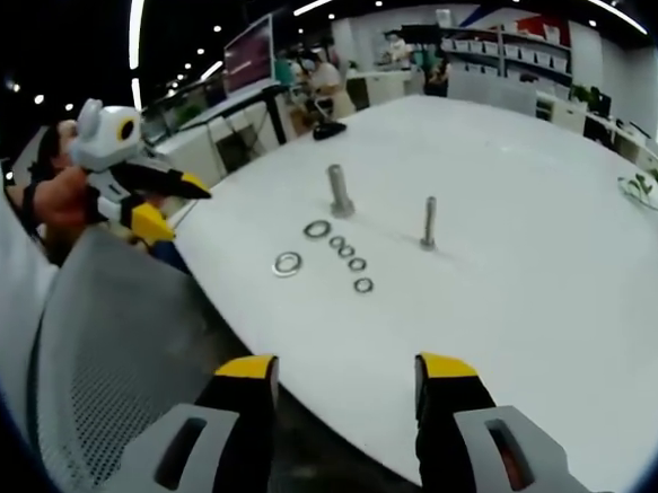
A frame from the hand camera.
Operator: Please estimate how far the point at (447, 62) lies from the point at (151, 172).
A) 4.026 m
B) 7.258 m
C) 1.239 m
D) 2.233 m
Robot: A
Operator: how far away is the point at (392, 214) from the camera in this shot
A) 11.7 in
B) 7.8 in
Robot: A
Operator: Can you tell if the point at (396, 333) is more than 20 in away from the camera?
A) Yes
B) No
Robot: B
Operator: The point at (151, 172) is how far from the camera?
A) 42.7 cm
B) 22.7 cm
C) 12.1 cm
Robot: B
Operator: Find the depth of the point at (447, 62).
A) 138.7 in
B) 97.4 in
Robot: B
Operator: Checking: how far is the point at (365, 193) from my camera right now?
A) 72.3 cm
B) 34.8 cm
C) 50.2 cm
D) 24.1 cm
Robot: B
